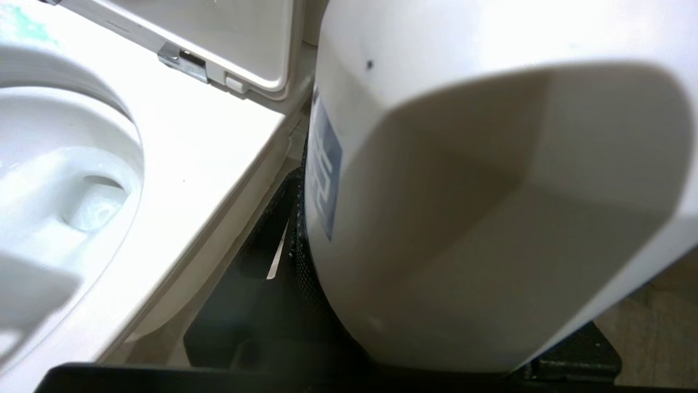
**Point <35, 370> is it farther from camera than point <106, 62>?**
no

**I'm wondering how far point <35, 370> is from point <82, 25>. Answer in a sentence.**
It comes to 320 mm.

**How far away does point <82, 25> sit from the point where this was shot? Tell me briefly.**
Around 352 mm.

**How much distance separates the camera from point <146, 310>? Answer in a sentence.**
I'd estimate 304 mm.

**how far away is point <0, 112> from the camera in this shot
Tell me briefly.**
About 390 mm.

